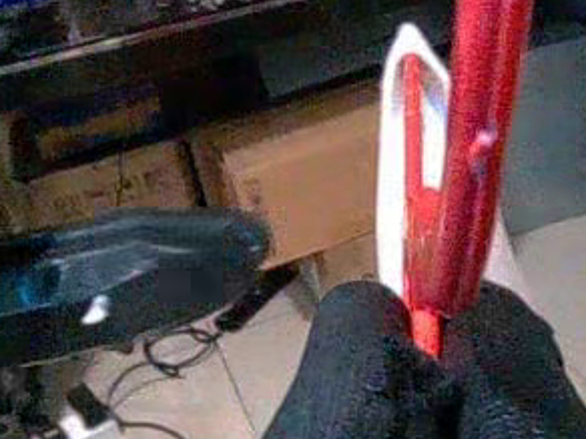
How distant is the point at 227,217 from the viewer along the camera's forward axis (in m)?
0.196

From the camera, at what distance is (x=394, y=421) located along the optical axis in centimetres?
6.7

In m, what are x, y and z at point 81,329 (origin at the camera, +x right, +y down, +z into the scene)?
(-0.049, 0.026, 0.193)

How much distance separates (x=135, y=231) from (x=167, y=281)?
0.014 meters

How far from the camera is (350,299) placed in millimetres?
89

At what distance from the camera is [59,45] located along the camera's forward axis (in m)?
1.238

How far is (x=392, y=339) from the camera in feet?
0.253

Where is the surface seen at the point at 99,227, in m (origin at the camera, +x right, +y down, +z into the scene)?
(-0.046, 0.002, 0.198)

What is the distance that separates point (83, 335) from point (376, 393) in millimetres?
137

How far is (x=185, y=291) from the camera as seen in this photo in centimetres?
19.2

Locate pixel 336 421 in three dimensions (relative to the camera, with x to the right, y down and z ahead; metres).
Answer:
(0.004, 0.017, 0.067)

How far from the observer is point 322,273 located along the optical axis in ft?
4.973

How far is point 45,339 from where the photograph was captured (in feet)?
0.636

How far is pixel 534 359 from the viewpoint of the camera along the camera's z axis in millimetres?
75

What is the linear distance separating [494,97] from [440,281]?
0.078 feet
